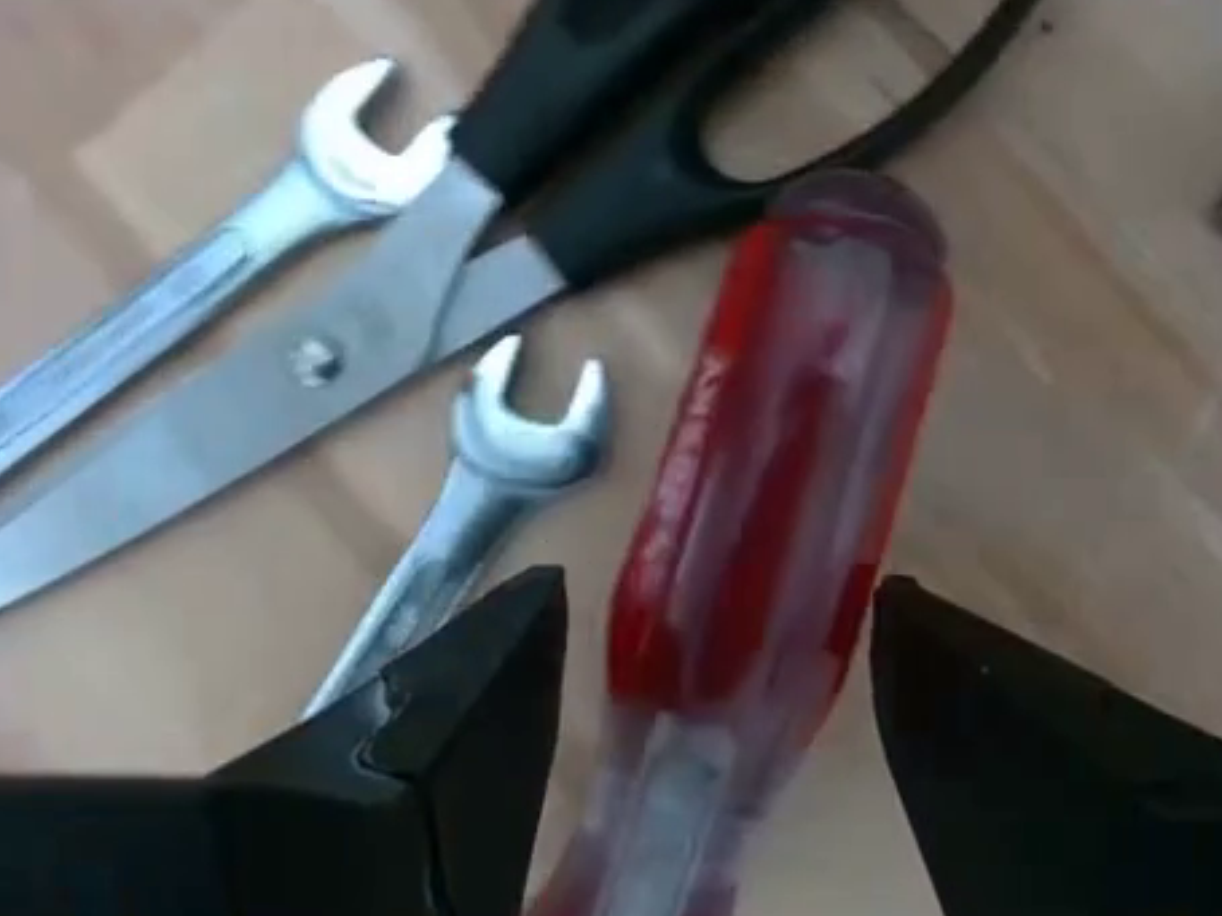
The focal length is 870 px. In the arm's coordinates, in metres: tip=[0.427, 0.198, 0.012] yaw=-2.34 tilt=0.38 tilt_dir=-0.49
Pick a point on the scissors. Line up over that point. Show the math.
Scissors: at (578, 181)
Spot straight below the gripper: (721, 597)
Offset right in the picture ≈ -0.020 m
Offset up in the picture ≈ 0.057 m
Picture right, in the arm's axes = (cos(yaw), sin(yaw)) = (cos(-2.34), sin(-2.34)) = (-0.696, -0.718)
Picture up, in the arm's axes = (-sin(yaw), cos(yaw)) = (0.718, -0.696)
Move = offset right × picture right + offset up × picture up = -0.020 × (-0.696, -0.718) + 0.057 × (0.718, -0.696) = (0.055, -0.025) m
Goal = tip + move = (0.427, 0.198) + (0.055, -0.025) = (0.482, 0.173) m
Distance to move = √(0.055² + (-0.025)²) = 0.060 m
Already lined up (within 0.02 m)? 0.060 ≥ 0.02, so no
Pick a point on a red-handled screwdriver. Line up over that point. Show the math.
Red-handled screwdriver: at (769, 474)
Spot straight below the gripper: (721, 597)
Offset right in the picture ≈ 0.005 m
Offset up in the picture ≈ 0.016 m
Picture right, in the arm's axes = (cos(yaw), sin(yaw)) = (cos(-2.34), sin(-2.34)) = (-0.696, -0.718)
Picture up, in the arm's axes = (-sin(yaw), cos(yaw)) = (0.718, -0.696)
Move = offset right × picture right + offset up × picture up = 0.005 × (-0.696, -0.718) + 0.016 × (0.718, -0.696) = (0.008, -0.015) m
Goal = tip + move = (0.427, 0.198) + (0.008, -0.015) = (0.435, 0.183) m
Distance to move = √(0.008² + (-0.015)²) = 0.017 m
Already lined up (within 0.02 m)? 0.017 < 0.02, so yes
